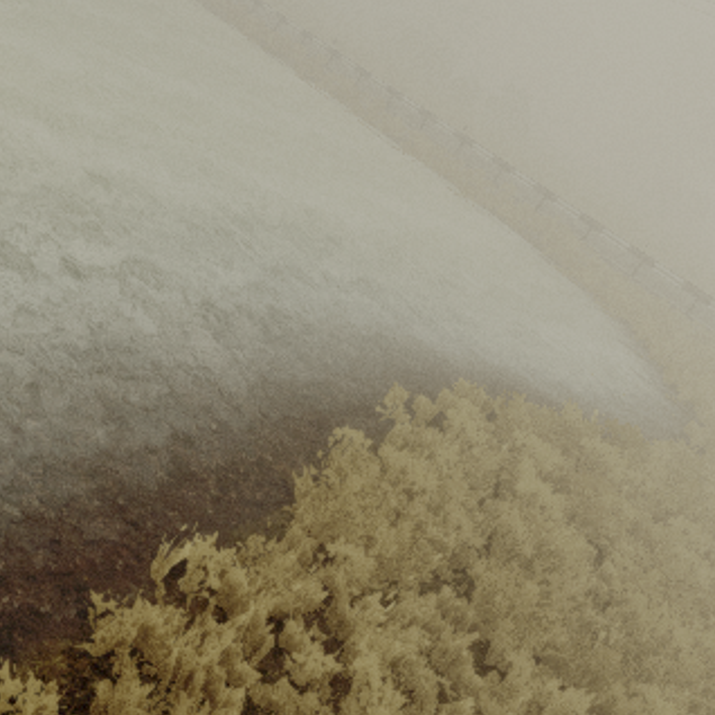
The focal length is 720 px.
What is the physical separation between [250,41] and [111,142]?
64.9ft

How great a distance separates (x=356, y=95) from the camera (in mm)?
27707

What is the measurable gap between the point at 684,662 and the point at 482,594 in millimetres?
2129

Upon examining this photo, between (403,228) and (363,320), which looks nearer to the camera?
(363,320)

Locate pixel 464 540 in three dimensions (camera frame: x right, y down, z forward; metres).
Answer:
(0.95, 1.67, 7.50)

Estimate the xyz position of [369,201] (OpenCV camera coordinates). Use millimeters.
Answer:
(267, -4133, 18543)

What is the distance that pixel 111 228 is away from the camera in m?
9.54

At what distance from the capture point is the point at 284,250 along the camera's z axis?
12282mm

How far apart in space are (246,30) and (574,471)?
83.7 ft

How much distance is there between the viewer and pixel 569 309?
19647 millimetres

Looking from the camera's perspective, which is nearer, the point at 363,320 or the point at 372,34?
the point at 363,320

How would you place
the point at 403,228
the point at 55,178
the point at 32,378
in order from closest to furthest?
the point at 32,378, the point at 55,178, the point at 403,228

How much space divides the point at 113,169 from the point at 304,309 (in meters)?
4.08

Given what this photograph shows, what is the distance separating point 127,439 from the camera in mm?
6436

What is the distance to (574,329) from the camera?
18224 mm

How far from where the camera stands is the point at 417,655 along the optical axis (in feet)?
20.1

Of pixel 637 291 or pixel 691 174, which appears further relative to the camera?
pixel 691 174

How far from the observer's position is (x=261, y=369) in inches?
341

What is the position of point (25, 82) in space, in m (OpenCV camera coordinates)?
(-6.43, -5.32, 12.54)

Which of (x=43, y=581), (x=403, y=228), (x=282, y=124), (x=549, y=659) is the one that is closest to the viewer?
(x=43, y=581)

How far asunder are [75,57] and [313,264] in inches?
340

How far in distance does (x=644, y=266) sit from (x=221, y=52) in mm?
17797

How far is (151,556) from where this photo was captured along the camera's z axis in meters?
5.61
